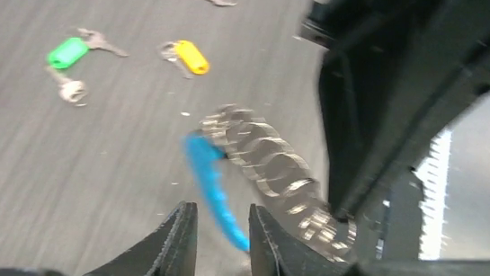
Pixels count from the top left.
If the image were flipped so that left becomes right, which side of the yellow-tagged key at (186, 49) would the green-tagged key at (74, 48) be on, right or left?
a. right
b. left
a

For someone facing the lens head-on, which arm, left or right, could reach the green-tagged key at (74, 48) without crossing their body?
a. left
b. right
b

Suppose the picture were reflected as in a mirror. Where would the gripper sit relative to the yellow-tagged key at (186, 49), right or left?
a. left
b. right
a

